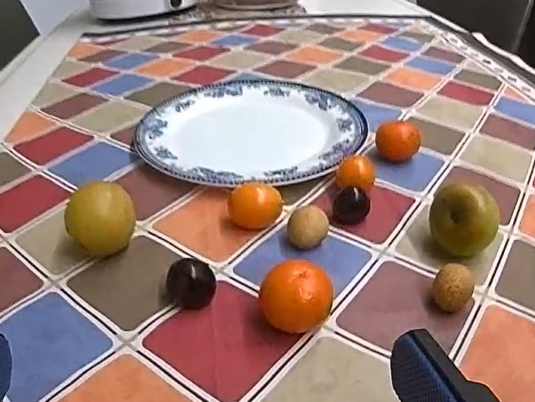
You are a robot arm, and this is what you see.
Scanning the photo from the right edge inward, does the large orange at (x=296, y=289) show up earlier than the small brown fruit at (x=455, y=282)?
Options: yes | no
Answer:
no
If the small brown fruit at (x=455, y=282) started tipping sideways toward the large orange at (x=296, y=289), which side of the small brown fruit at (x=455, y=282), right or left as the camera sees it, would need a brace?
Options: left | right
Answer:
left
